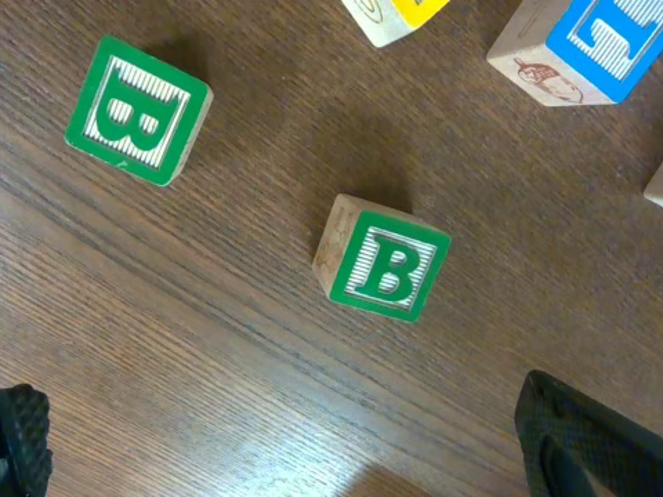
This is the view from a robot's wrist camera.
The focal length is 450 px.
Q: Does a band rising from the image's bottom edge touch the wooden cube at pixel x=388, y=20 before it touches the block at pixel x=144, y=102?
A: no
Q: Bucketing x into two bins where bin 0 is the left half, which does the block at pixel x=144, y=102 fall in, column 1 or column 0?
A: column 0
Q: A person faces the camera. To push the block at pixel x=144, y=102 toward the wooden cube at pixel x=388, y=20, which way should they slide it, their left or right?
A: left
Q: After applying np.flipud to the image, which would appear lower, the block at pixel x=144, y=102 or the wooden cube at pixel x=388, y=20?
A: the wooden cube
